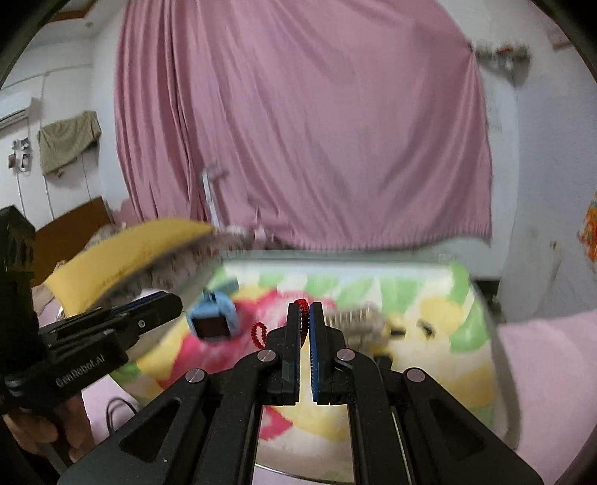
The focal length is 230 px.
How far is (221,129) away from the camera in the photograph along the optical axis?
3.662 feet

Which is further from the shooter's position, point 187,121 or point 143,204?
point 143,204

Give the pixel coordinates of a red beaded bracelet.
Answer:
[258,333]

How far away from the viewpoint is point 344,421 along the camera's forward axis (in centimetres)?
13.1

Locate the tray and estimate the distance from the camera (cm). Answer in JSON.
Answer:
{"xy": [466, 284], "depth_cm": 20.7}

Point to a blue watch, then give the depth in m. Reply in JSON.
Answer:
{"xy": [213, 317], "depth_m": 0.207}

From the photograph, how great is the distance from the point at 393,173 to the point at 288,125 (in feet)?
1.838

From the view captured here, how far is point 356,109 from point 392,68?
27.9cm

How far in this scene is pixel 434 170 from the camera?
88.4cm

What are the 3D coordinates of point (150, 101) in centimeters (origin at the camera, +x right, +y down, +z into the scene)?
(-106.1, -107.5, 110.3)

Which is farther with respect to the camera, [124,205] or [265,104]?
[124,205]

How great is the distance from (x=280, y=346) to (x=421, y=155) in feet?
3.545

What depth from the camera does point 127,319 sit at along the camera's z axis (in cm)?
10.2

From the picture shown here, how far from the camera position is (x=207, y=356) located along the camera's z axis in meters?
0.204

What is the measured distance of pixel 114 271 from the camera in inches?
18.29

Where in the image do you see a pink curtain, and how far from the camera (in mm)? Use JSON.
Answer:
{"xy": [299, 131], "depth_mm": 1012}

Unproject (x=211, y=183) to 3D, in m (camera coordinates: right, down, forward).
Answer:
(-0.536, -0.417, 1.271)

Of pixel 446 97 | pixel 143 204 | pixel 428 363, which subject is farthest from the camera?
pixel 143 204

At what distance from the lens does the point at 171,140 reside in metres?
1.195

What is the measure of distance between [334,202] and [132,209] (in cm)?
188.4

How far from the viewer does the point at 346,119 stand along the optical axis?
914mm
